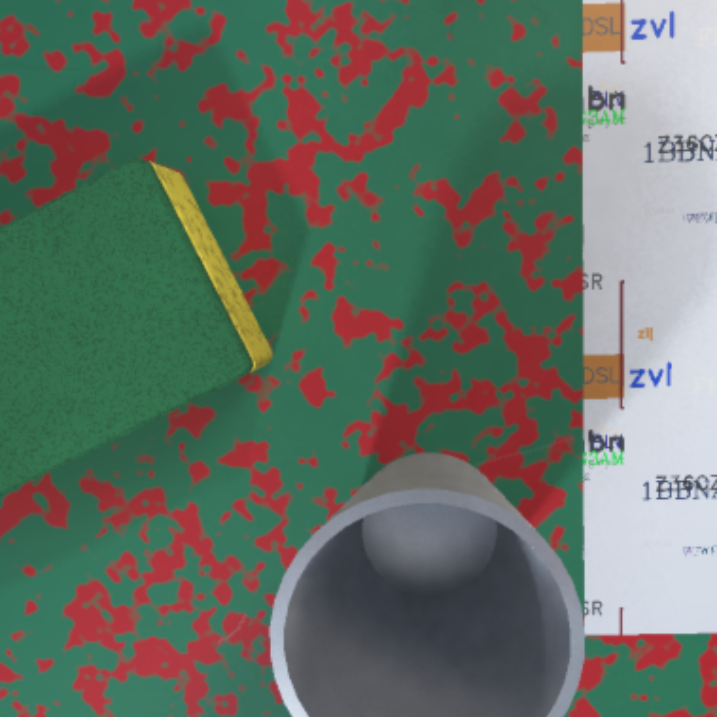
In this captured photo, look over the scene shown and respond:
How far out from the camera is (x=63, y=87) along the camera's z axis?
267 millimetres

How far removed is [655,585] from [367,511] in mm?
127

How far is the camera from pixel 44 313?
237mm

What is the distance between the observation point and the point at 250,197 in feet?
0.870

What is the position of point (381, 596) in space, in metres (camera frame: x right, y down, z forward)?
(0.007, 0.069, 0.258)

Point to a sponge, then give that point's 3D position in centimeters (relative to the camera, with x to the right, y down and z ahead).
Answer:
[61, 335], at (-7.7, -0.6, 23.8)

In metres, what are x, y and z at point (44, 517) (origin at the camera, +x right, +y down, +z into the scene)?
(-0.096, 0.049, 0.280)

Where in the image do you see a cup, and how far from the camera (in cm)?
[428, 630], 24.8 cm

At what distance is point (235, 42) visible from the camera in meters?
0.261

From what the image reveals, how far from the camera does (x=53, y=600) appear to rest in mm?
283

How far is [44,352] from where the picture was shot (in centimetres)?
23.8

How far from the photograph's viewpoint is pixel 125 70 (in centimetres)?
26.5

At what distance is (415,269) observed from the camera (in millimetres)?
263
